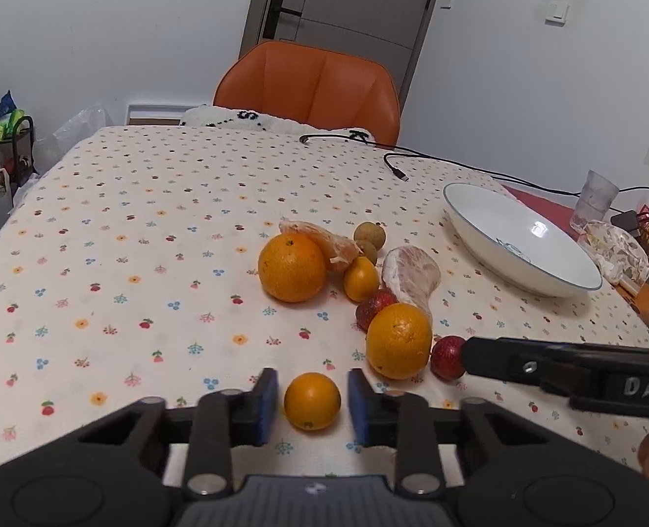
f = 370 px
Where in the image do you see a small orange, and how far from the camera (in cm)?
(312, 401), 14.2 centimetres
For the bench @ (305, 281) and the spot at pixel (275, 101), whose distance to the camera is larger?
Not in view
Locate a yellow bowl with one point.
Not in this picture
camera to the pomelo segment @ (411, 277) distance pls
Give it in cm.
About 24.9 centimetres
